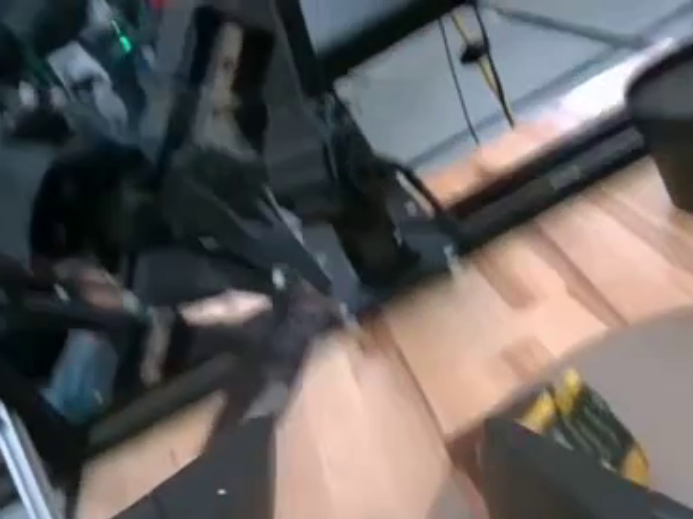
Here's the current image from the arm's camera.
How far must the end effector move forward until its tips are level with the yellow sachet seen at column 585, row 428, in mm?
167
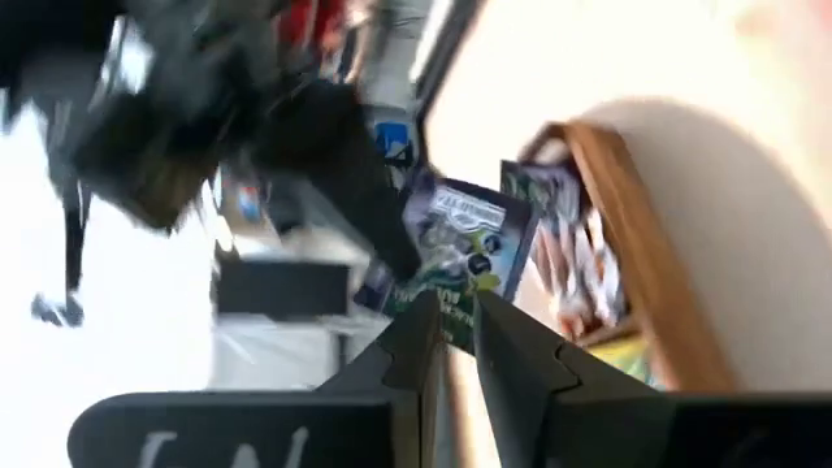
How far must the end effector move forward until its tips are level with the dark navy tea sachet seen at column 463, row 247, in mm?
74
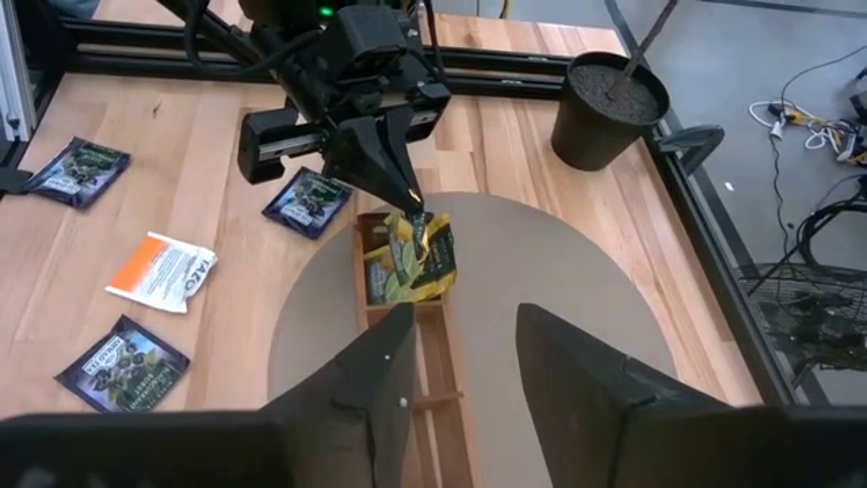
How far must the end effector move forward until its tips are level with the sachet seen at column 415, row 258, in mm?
237
